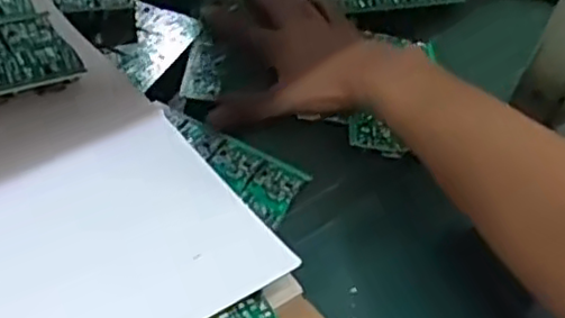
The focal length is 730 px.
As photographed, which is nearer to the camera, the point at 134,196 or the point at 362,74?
the point at 134,196

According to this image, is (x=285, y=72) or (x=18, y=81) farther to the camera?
(x=285, y=72)

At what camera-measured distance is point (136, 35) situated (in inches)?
23.74

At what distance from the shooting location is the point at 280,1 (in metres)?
0.63

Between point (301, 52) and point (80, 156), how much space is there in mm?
235

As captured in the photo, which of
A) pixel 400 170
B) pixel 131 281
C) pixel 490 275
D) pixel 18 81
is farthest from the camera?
pixel 400 170

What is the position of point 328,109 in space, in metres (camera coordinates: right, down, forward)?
(0.033, -0.036, 0.535)

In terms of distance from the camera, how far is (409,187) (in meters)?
0.54

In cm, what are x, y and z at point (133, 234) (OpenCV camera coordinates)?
(-7.4, 3.8, 36.2)

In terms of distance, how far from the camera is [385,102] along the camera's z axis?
496 millimetres

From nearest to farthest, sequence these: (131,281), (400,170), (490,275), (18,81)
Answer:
(131,281) → (18,81) → (490,275) → (400,170)

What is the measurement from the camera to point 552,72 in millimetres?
552

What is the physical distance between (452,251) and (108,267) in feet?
0.81

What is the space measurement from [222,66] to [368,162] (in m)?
0.14

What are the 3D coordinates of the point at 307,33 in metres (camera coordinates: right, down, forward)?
(0.020, -0.102, 0.590)

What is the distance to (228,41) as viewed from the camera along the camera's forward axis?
604mm

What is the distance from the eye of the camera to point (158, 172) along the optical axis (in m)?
0.38

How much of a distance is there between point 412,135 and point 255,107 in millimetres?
123

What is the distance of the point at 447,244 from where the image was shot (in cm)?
50.4

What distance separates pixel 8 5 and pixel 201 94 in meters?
0.17

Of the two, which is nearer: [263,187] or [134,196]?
[134,196]

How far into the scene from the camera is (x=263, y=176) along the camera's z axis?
523 millimetres
